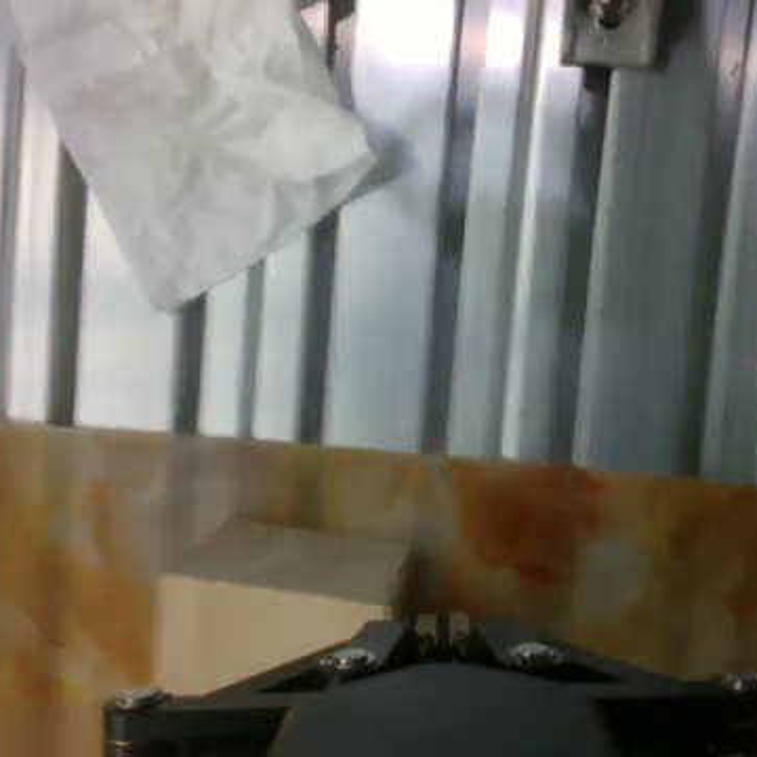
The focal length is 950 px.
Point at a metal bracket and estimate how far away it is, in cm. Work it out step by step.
Pixel: (608, 43)
Edge pixels: (565, 31), (657, 34)
Size in pixels = √((657 − 565)² + (34 − 31)²) = 92 px
Real size ≈ 2.7 cm
Distance from the camera = focal length × real size / size in pixels = 950 × 2.7 / 92 = 27.9 cm
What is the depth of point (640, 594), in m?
0.297
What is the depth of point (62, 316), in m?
0.301
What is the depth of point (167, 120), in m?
0.288
